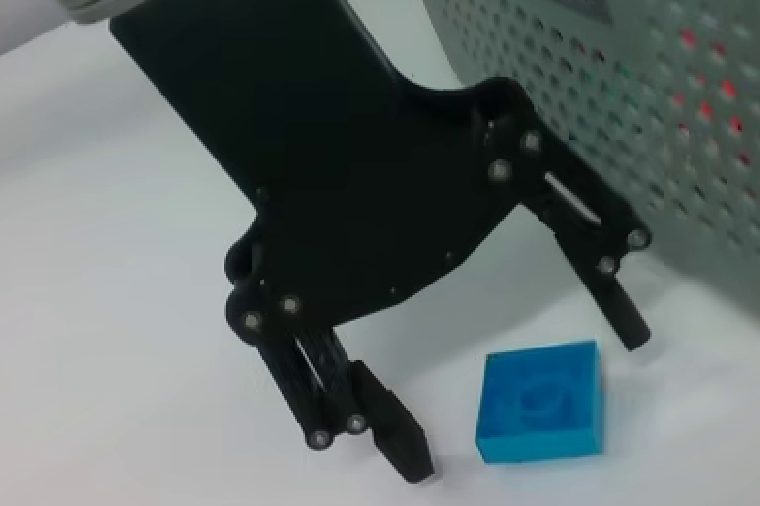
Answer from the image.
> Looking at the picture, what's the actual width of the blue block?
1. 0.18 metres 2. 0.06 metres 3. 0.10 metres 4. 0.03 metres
4
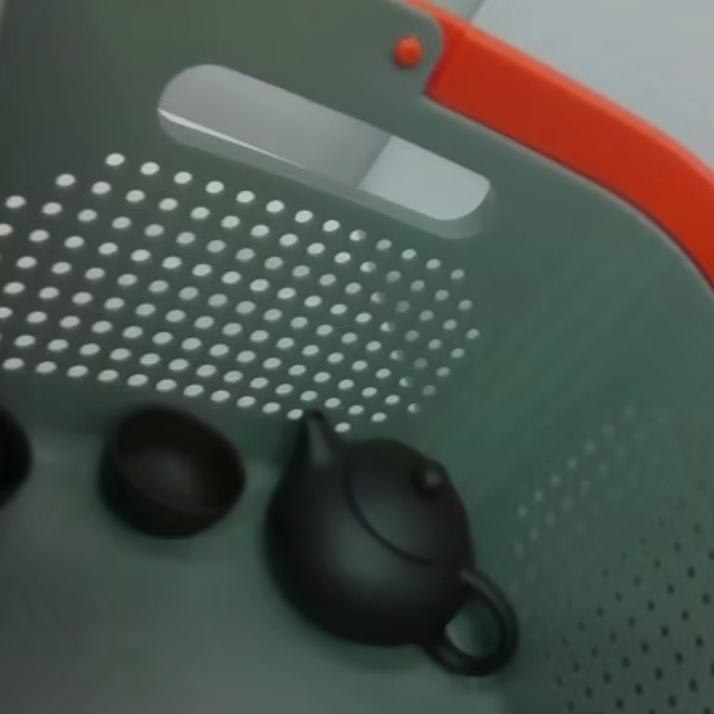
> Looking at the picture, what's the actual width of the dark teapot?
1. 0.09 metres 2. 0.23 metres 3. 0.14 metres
1
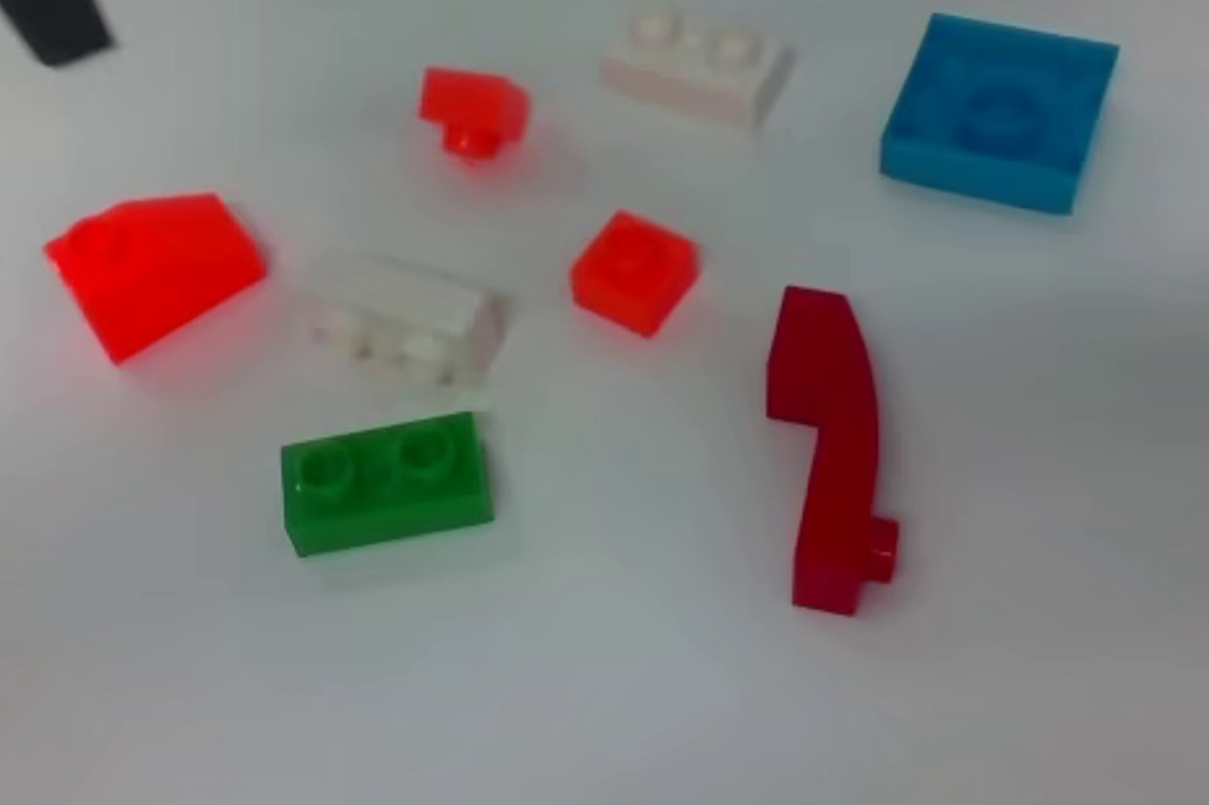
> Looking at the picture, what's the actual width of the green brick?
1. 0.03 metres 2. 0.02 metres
2
